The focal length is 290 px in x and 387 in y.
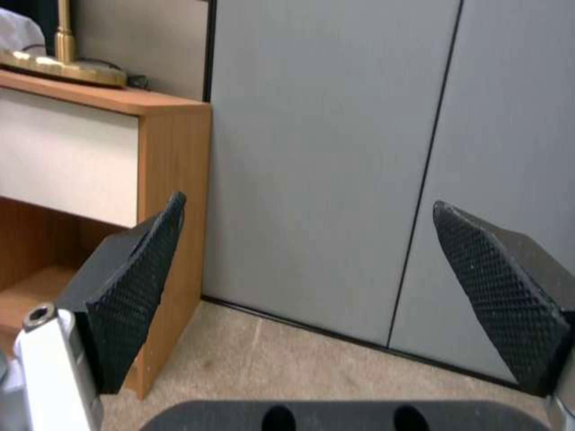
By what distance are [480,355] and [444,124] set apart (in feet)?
1.533

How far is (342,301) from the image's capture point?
30.56 inches

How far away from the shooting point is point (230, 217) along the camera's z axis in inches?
30.42

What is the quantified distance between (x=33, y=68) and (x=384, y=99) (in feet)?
2.240

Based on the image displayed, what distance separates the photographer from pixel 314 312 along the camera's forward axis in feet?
2.600

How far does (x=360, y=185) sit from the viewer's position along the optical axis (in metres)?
0.715

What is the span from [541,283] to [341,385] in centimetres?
65.2

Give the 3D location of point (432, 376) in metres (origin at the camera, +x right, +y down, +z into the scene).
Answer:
(0.374, 0.315, 0.744)

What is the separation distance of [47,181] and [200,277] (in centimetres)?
41.0

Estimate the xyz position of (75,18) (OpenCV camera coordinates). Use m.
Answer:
(-0.536, -0.370, 0.712)

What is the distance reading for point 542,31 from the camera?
0.616 metres

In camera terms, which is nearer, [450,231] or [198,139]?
[450,231]

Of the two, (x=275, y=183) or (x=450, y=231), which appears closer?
(x=450, y=231)

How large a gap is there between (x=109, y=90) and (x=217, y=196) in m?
0.306

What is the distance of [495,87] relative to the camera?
64.4cm

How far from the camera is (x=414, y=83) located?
2.169 feet

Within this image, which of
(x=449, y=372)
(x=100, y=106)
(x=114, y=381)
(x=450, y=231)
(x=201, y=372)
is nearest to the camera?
(x=114, y=381)

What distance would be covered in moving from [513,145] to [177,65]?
813 millimetres

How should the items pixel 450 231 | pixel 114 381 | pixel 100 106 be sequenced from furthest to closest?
pixel 100 106, pixel 450 231, pixel 114 381

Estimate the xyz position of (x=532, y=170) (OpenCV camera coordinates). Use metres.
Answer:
(0.568, -0.078, 0.666)

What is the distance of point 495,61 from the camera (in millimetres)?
636

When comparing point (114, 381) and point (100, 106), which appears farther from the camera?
point (100, 106)

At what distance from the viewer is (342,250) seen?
29.54 inches
